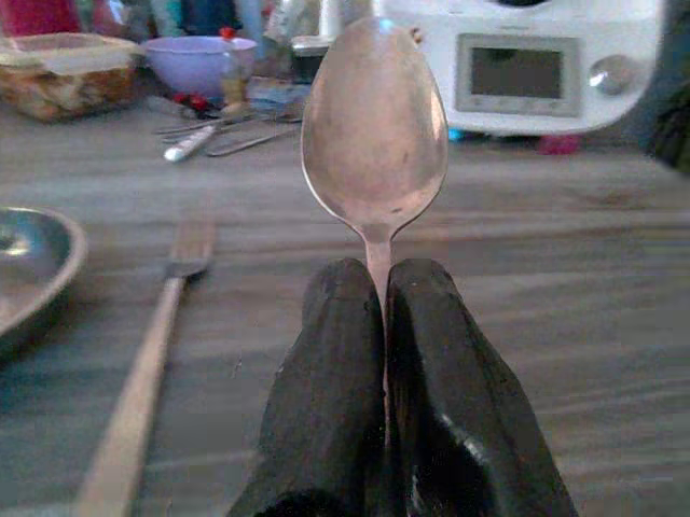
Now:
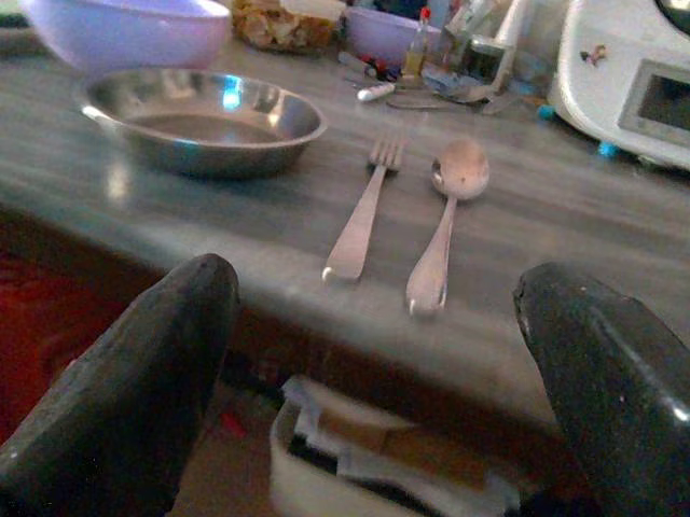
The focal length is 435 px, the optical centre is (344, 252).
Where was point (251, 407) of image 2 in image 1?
hidden
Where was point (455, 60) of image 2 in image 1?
[285, 68]
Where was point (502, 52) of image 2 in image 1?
[326, 50]
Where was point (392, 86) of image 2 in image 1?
[211, 128]
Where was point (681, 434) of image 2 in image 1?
on the gripper
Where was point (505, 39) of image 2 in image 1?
[327, 34]
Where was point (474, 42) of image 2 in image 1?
[295, 47]
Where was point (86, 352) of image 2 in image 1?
on the gripper
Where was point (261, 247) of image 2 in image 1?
out of view
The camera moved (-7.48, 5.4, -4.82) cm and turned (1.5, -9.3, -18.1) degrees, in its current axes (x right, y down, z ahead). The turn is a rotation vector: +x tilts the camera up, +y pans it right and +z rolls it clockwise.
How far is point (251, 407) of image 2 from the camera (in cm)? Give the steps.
In image 1: hidden, so can't triangulate
Estimated depth ~ 89.7 cm
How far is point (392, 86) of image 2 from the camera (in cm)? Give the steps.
In image 1: (211, 128)
Lens distortion: small
With the camera's turn undone = (211, 128) rotated by (-1.5, 9.3, 18.1) degrees = (326, 120)
Parallax in x = 326 - 392 = -66 px
Pixels from centre = 326 - 344 = -18 px
Depth = (focal length * move right - pixels from centre * move ahead) / parallax = (435 * (-7.48) - (-18) * (-4.82)) / (-66) = (-3253.8 - 86.76) / (-66) = -3340.56 / (-66) = 50.6 cm
